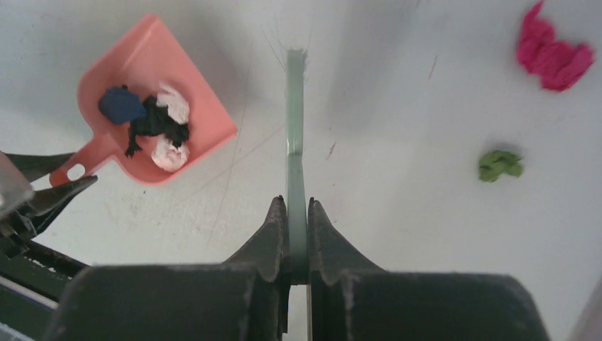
1. What would you say the width of the green scrap at (x=500, y=164) is (cm)? Reply in plain English.
The width across the green scrap at (x=500, y=164) works out to 3 cm.
2. How far from the camera would you say the green scrap at (x=500, y=164) is (cm)? Reply in plain English.
The camera's distance to the green scrap at (x=500, y=164) comes out to 31 cm.
3. Need depth of the magenta scrap at (x=554, y=55) from the camera. Report lengths in cm. Reply in plain English.
Seen from the camera, the magenta scrap at (x=554, y=55) lies at a depth of 30 cm.
